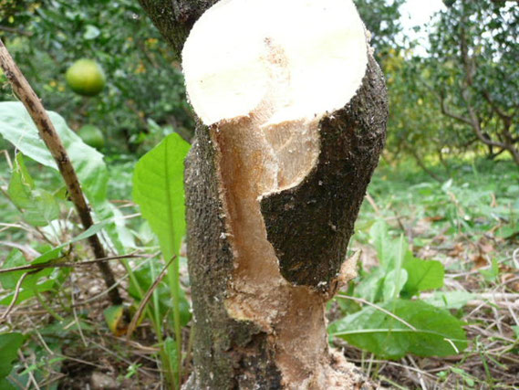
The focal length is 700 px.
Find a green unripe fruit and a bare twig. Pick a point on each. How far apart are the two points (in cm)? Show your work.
Green unripe fruit: at (86, 78), depth: about 105.3 cm
Bare twig: at (147, 300), depth: about 62.9 cm
Gap across the image: about 31.3 cm
Depth gap = 105.3 - 62.9 = 42.4 cm
Total distance = sqrt(gap across the image^2 + depth gap^2) = sqrt(31.3^2 + 42.4^2) = 52.7 cm
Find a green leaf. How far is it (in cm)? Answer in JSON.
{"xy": [399, 333], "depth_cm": 65.4}
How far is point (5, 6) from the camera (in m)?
0.942
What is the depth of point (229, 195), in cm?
51.5
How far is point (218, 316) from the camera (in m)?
0.544
